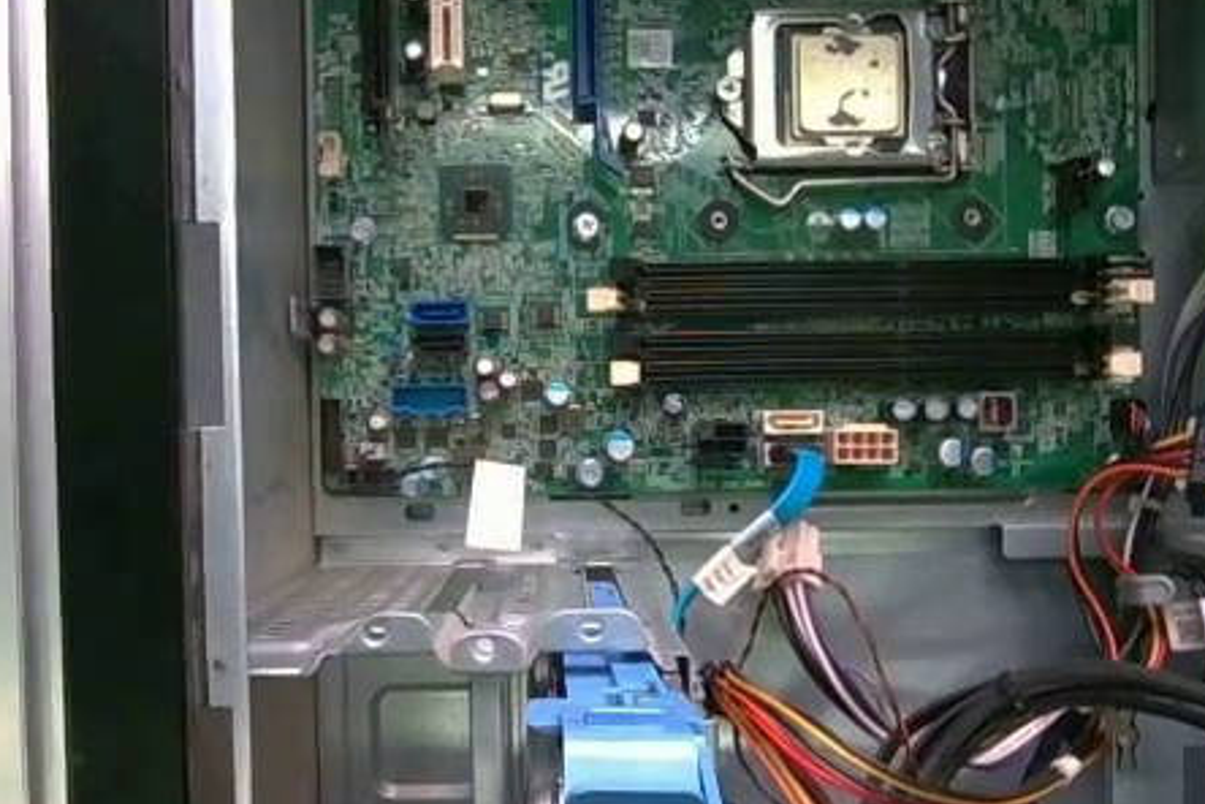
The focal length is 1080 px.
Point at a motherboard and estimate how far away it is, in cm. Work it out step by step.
Location: (728, 101)
Endpoints: (316, 143), (1138, 143)
Size in pixels = 1138 − 316 = 822 px
True size ≈ 24.6 cm
Distance from the camera = focal length × true size ÷ size in pixels = 1080 × 24.6 ÷ 822 = 32.3 cm
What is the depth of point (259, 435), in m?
0.273
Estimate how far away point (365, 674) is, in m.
0.339
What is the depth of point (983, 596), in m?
0.333
